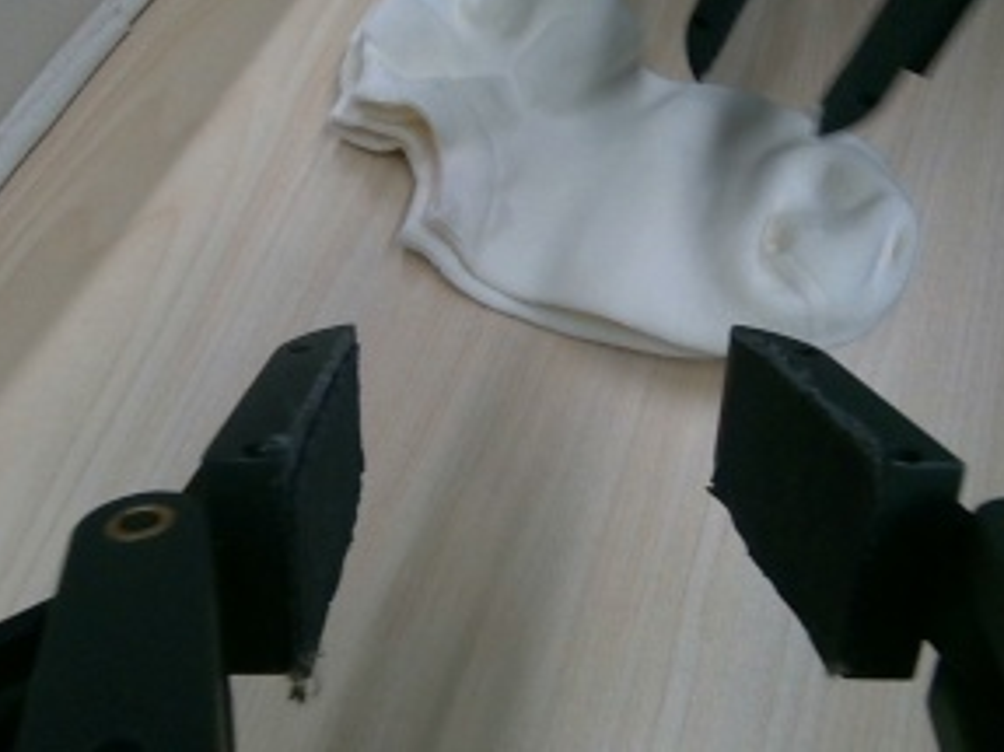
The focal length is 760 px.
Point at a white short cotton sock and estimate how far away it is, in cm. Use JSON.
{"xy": [641, 211], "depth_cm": 20.5}
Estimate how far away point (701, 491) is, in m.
0.179
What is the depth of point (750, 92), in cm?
22.2
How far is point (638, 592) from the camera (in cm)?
16.9
